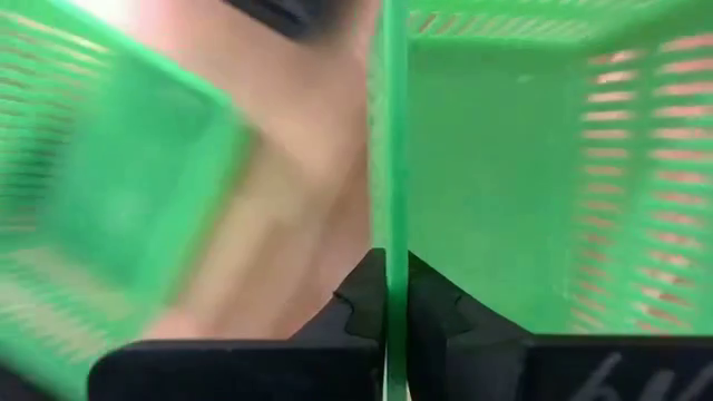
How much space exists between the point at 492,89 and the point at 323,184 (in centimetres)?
9.5

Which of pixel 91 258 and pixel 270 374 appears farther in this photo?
pixel 91 258

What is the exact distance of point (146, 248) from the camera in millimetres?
204

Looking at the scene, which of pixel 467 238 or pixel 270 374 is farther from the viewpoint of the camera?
pixel 467 238

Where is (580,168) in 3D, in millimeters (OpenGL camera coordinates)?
(109, 17, -175)

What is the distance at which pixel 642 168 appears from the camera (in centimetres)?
15.6

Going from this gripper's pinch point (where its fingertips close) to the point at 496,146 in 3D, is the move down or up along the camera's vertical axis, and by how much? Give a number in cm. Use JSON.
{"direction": "up", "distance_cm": 4.6}

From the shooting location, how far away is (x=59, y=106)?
0.623 ft

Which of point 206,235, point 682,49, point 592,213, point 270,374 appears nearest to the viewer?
point 270,374

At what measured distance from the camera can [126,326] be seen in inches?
7.98

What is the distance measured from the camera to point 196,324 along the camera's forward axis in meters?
0.211

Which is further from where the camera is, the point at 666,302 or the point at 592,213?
the point at 592,213

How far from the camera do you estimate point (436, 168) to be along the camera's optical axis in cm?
17.4

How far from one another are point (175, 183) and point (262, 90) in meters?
0.070

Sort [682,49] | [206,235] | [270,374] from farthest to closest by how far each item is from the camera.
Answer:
[206,235]
[682,49]
[270,374]

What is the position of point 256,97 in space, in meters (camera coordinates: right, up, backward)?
(-0.053, 0.055, -0.186)

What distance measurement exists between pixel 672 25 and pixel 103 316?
30.6cm

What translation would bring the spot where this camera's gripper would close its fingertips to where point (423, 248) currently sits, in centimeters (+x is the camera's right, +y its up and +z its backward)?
(2.2, -0.3, -7.0)

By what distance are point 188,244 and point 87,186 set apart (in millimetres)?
66

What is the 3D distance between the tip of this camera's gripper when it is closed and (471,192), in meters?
0.083

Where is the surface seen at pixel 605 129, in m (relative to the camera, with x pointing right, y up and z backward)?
(0.116, 0.035, -0.167)

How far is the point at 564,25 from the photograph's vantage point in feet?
0.511

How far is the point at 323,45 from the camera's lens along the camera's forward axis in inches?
7.04

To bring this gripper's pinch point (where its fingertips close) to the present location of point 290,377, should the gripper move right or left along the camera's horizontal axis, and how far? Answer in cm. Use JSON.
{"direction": "left", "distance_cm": 1.7}

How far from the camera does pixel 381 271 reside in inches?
3.39

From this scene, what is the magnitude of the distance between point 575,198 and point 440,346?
0.493 feet

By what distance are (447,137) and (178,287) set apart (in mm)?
171
